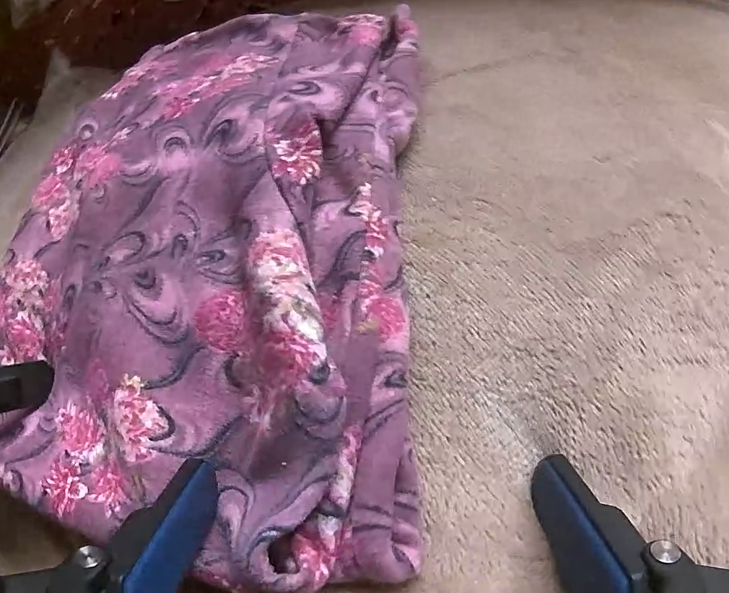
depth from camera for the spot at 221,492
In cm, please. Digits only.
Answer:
10.4
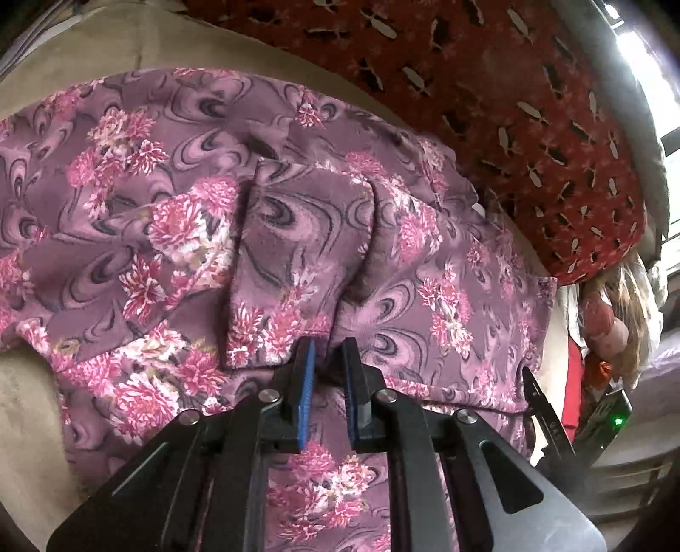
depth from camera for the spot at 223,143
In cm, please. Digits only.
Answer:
11.7
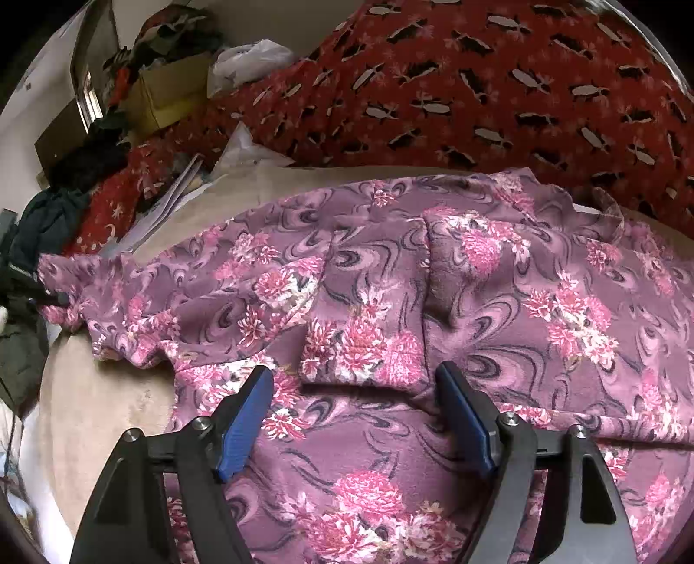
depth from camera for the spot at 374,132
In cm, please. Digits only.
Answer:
35.1
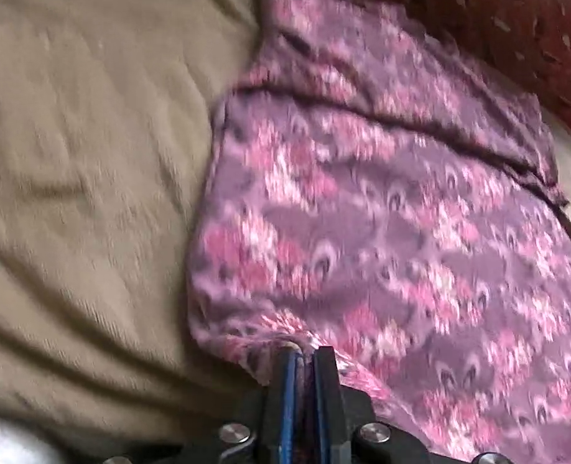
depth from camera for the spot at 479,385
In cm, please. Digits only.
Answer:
22.7
